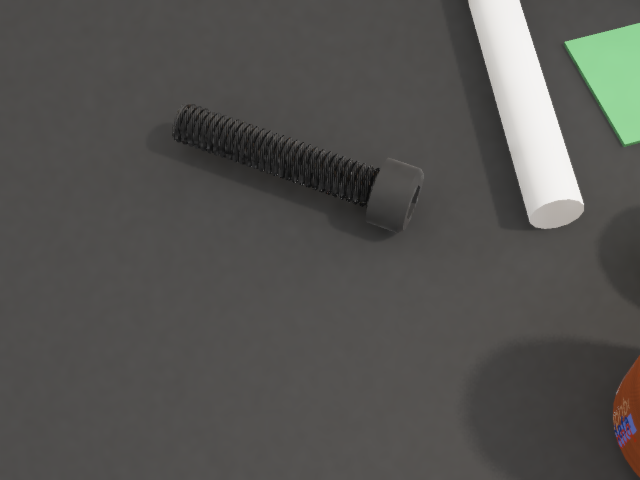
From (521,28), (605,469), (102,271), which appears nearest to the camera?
(605,469)

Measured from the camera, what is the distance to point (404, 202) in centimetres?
42.0

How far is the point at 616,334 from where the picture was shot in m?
0.419

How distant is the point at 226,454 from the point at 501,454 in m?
0.112

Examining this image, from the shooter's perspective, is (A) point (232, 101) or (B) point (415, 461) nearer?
(B) point (415, 461)

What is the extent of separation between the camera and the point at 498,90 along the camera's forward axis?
466 mm

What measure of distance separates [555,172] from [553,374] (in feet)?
0.296

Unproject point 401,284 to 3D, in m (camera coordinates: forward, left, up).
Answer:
(0.431, -0.037, -0.020)

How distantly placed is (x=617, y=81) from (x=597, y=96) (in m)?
0.015

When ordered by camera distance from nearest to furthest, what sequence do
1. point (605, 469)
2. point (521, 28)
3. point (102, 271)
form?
point (605, 469)
point (102, 271)
point (521, 28)

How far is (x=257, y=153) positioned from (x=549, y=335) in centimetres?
15.4

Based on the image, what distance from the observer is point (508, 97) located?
0.458 metres

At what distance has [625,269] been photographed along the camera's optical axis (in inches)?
17.12

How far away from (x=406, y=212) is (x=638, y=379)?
0.121 meters

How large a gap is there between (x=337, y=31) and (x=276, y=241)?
0.432 ft

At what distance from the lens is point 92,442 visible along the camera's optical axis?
394 millimetres

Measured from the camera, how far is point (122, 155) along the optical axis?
46.7 cm

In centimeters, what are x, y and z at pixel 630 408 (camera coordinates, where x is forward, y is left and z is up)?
(37.0, -11.9, -6.5)

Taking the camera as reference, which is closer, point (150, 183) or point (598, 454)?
point (598, 454)

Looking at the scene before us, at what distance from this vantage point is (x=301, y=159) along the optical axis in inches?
17.25

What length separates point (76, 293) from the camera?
42.9 cm

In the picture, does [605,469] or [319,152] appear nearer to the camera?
[605,469]

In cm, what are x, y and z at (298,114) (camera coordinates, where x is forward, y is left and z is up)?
(48.0, 1.1, 6.3)
